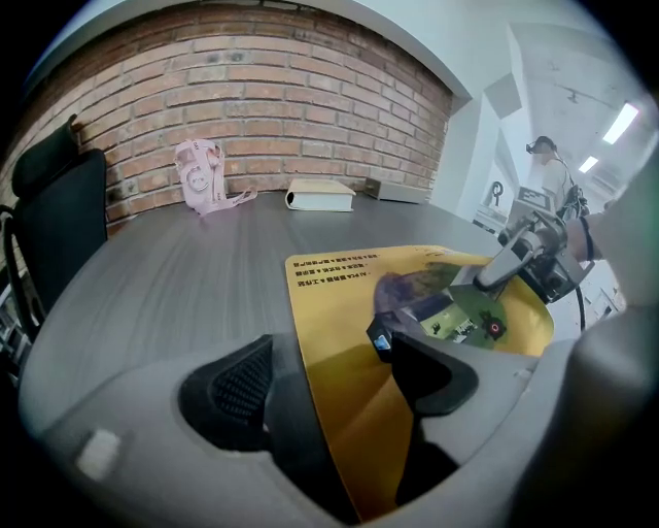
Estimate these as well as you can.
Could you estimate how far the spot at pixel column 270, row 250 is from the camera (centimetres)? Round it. Close to 20 cm.
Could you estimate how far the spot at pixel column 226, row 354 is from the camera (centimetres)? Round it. Close to 5 cm.
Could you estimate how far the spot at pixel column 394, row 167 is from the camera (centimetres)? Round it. Close to 65 cm.
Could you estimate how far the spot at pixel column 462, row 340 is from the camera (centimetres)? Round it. Close to 11 cm.
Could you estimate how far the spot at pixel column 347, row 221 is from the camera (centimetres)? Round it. Close to 32 cm.
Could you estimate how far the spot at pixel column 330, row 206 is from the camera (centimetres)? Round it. Close to 36 cm.
